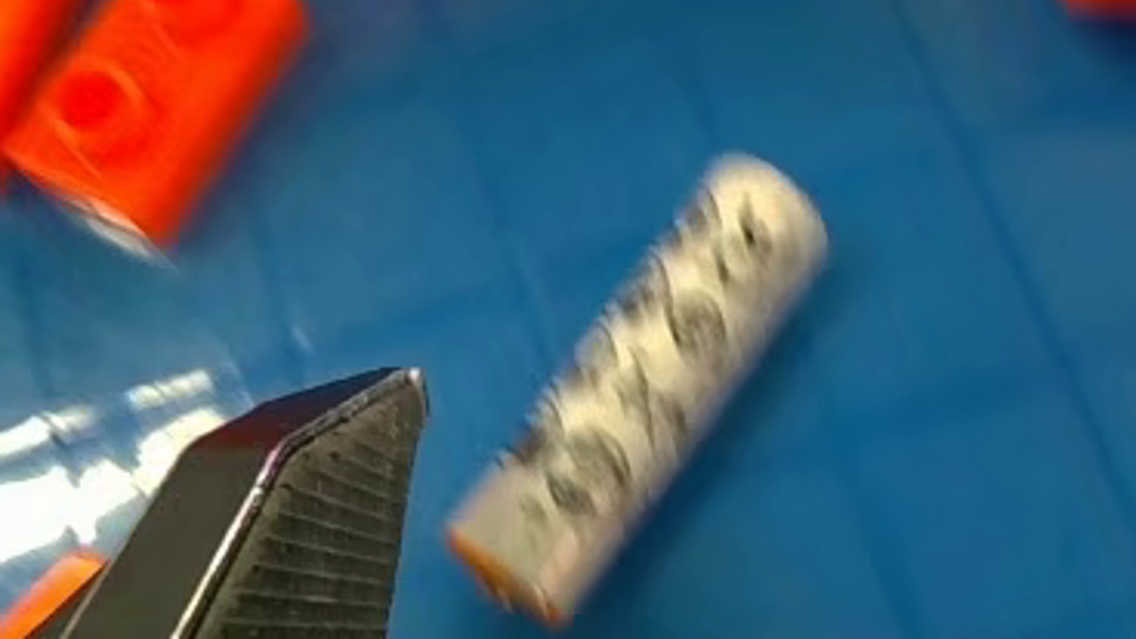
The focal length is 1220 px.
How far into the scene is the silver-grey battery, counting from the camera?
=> Roughly 115 mm.
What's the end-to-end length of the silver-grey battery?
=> Roughly 51 mm.
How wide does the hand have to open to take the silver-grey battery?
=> Roughly 16 mm.
